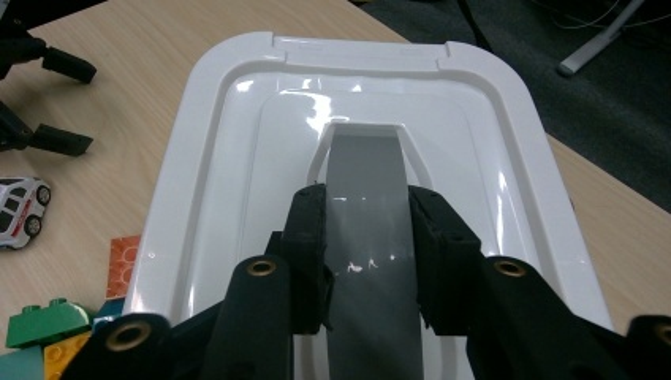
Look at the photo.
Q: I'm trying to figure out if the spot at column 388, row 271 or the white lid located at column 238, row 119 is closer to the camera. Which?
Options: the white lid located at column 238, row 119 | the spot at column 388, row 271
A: the spot at column 388, row 271
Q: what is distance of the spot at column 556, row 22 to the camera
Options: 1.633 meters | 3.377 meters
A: 1.633 meters
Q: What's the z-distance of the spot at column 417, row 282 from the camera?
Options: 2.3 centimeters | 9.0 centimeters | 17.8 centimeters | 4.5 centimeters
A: 9.0 centimeters
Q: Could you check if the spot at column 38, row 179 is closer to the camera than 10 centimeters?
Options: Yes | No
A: No
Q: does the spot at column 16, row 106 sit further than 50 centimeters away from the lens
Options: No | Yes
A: No
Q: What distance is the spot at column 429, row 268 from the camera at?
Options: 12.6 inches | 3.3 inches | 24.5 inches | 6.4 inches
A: 3.3 inches
